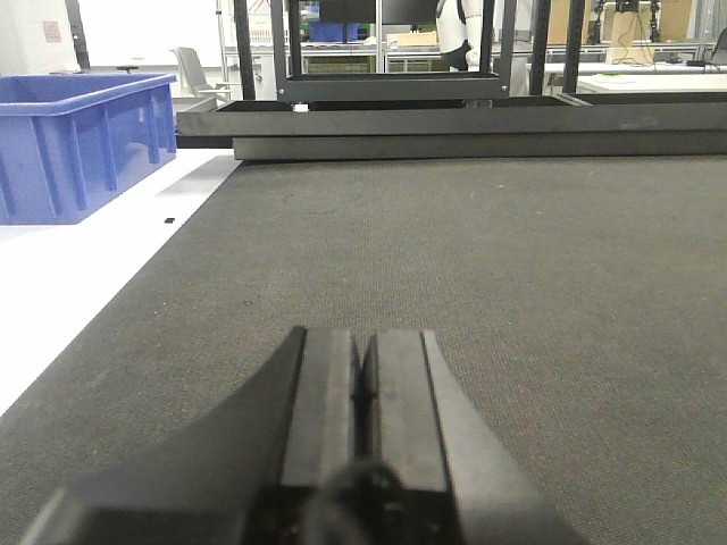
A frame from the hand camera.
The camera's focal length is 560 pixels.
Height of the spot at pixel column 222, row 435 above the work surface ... 6 inches
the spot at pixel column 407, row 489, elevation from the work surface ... 6 inches
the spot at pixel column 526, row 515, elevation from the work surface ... 6 inches
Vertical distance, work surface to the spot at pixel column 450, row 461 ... 6 inches
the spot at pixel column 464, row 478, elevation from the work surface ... 6 inches
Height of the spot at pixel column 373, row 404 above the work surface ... 6 inches
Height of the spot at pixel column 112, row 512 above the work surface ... 7 inches
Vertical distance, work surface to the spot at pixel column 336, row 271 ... 0 inches
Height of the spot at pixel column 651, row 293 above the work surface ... 0 inches
